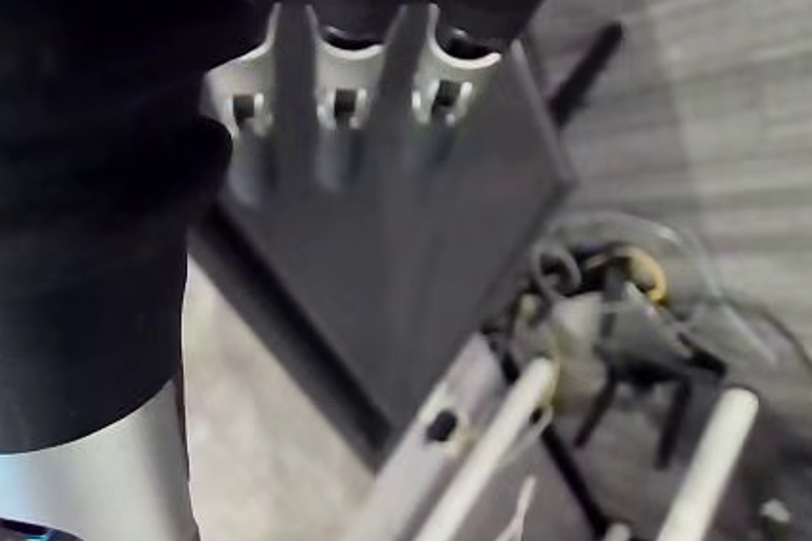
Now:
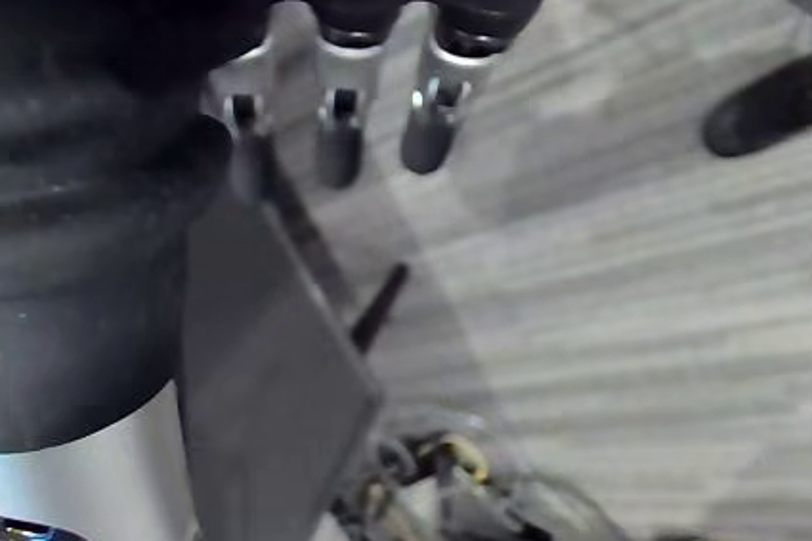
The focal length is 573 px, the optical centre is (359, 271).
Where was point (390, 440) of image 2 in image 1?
[556, 250]
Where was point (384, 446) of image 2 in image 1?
[548, 256]
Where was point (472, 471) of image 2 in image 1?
[647, 289]
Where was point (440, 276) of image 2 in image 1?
[663, 41]
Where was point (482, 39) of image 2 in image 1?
on the gripper
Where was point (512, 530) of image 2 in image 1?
[680, 355]
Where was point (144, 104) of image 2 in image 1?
on the gripper
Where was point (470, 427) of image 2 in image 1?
[659, 239]
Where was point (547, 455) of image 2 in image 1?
[747, 278]
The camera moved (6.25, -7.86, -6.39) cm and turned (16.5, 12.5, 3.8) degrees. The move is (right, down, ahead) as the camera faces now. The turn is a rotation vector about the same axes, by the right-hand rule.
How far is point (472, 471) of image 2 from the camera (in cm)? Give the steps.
Match in image 1: (647, 289)
Lens distortion: small
With the camera's turn undone = (647, 289) rotated by (-16.5, -12.5, -3.8) degrees = (518, 437)
Parallax in x = 518 - 472 = 46 px
Pixels from centre = 518 - 359 = 159 px
Depth = (focal length · move right - pixels from centre · move ahead) / parallax = (573 · 6.25 - 159 · (-6.39)) / 46 = (3581.25 - (-1016.01)) / 46 = 4597.26 / 46 = 99.9 cm
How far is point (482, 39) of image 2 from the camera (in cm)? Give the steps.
Match in image 1: it moves with the camera, so can't triangulate
Depth by eye ≈ 11.9 cm
